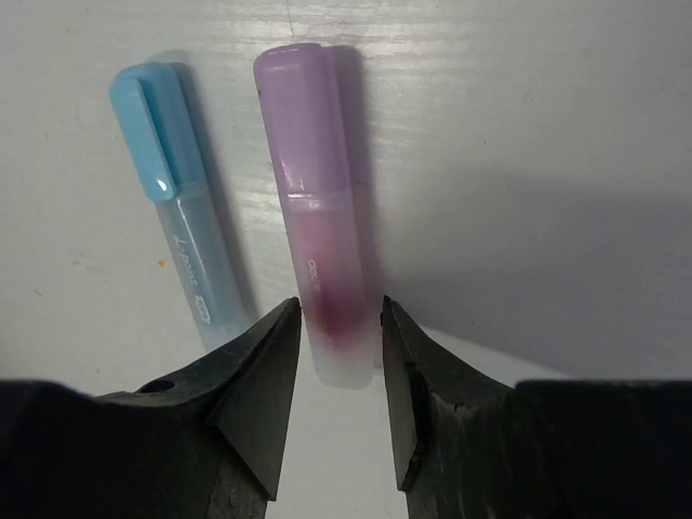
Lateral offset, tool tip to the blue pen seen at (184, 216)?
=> I'd say 57 millimetres to the left.
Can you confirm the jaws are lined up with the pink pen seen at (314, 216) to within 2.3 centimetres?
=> Nope
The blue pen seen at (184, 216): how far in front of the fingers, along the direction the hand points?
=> 27 millimetres.
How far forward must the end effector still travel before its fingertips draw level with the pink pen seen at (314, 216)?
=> Close to 13 millimetres.
